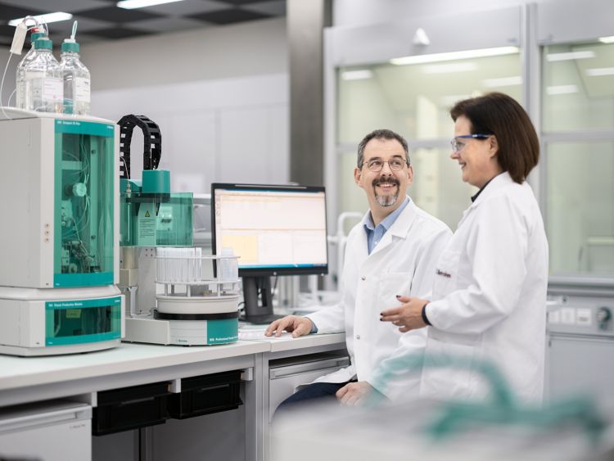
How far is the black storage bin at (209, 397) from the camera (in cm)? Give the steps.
Endpoints: (168, 401), (241, 388)
Real size ~ 20.8 cm
Size in the image = sqrt((241 - 168)**2 + (401 - 388)**2) = 74 px
Focal length ~ 800 px
Distance from the camera = focal length * real size / size in the image = 800 * 20.8 / 74 = 224.9 cm
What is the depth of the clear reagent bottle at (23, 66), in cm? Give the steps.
Endpoints: (40, 29), (17, 105)
Real size ~ 21.4 cm
Size in the image = sqrt((40 - 17)**2 + (105 - 29)**2) = 79 px
Distance from the camera = focal length * real size / size in the image = 800 * 21.4 / 79 = 216.7 cm
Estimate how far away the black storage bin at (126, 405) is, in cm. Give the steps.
Endpoints: (92, 414), (167, 402)
Real size ~ 19.2 cm
Size in the image = sqrt((167 - 92)**2 + (414 - 402)**2) = 76 px
Distance from the camera = focal length * real size / size in the image = 800 * 19.2 / 76 = 202.1 cm
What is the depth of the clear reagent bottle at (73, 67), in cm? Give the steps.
Endpoints: (75, 20), (83, 115)
Real size ~ 25.7 cm
Size in the image = sqrt((83 - 75)**2 + (115 - 20)**2) = 95 px
Distance from the camera = focal length * real size / size in the image = 800 * 25.7 / 95 = 216.4 cm
